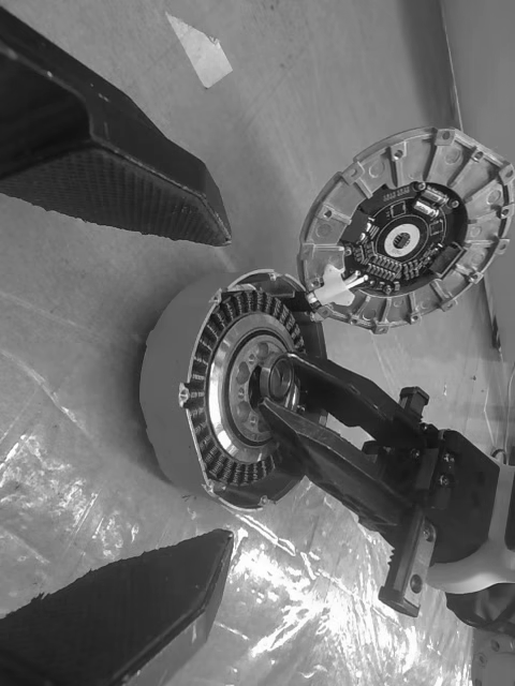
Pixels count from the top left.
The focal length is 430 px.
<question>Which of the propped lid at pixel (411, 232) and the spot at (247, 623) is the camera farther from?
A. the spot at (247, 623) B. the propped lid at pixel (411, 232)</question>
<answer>A</answer>
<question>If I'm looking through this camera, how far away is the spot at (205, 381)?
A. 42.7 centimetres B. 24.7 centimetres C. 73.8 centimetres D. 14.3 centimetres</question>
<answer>D</answer>
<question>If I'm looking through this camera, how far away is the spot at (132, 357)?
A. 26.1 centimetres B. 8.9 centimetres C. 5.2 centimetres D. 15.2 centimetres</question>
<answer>D</answer>
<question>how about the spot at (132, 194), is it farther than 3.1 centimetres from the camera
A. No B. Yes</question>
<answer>B</answer>
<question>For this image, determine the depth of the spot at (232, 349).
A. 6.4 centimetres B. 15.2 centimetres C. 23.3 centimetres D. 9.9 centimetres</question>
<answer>B</answer>
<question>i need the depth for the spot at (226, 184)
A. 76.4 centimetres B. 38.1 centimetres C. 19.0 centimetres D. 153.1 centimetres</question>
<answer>C</answer>
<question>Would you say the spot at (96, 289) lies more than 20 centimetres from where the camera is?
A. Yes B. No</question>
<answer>B</answer>
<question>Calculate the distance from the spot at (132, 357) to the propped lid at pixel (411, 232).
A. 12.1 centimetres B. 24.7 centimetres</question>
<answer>A</answer>
